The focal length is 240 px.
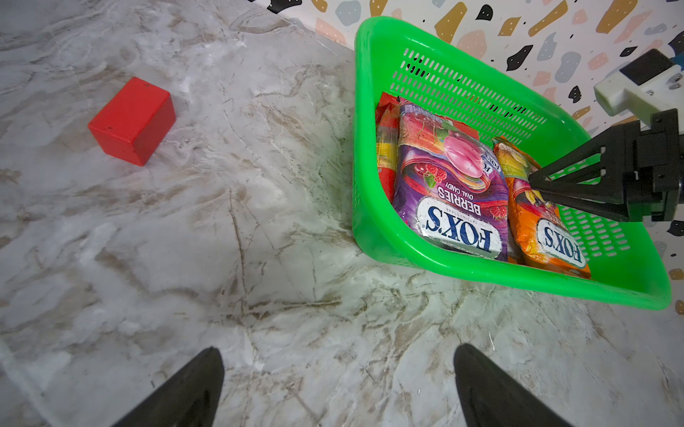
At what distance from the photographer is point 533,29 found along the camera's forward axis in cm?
38.5

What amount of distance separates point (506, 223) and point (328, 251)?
0.552 feet

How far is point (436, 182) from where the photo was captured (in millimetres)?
198

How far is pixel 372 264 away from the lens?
0.239 meters

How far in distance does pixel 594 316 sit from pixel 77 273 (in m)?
0.573

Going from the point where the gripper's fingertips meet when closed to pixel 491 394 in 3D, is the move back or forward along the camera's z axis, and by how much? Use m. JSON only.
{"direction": "back", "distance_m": 0.023}

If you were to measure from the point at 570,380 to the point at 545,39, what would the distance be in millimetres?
476

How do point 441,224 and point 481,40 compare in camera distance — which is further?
point 481,40

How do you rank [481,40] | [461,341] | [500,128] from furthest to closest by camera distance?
1. [481,40]
2. [500,128]
3. [461,341]

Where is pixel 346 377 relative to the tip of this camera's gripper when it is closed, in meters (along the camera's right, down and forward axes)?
(0.006, 0.064, 0.095)

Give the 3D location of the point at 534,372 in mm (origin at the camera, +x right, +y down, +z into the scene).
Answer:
(214, 153, 262)

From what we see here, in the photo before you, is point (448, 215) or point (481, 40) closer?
point (448, 215)

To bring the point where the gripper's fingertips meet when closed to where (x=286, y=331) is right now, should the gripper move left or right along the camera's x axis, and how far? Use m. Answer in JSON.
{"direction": "left", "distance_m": 0.041}

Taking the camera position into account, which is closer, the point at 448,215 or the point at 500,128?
the point at 448,215

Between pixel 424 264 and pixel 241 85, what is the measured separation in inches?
10.28

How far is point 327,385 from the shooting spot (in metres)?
0.183

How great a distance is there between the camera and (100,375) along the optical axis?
0.462 ft

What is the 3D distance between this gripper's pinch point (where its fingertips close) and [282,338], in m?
0.104

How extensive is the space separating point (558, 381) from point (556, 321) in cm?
7.0

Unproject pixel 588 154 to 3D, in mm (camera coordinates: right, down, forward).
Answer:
(240, -61, 231)

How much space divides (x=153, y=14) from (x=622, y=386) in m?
0.696

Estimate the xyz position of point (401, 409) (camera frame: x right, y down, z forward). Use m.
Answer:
(0.052, 0.143, 0.196)

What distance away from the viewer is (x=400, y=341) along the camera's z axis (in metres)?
0.219

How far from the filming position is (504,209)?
0.741 feet

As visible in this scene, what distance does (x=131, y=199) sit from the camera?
18.4cm

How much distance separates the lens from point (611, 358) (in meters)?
0.319

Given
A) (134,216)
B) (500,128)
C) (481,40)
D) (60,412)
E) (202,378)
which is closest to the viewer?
(202,378)
